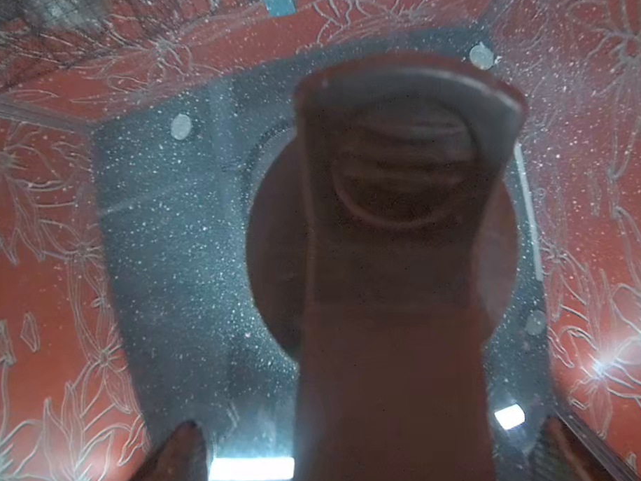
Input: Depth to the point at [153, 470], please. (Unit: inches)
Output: 3.4 in.
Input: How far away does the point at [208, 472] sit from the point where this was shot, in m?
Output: I'd estimate 0.095 m.
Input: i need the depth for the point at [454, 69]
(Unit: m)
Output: The depth is 0.062 m.
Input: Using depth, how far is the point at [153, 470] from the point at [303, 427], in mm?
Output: About 29 mm.
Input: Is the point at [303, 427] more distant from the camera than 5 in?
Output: no
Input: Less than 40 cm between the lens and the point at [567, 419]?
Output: yes
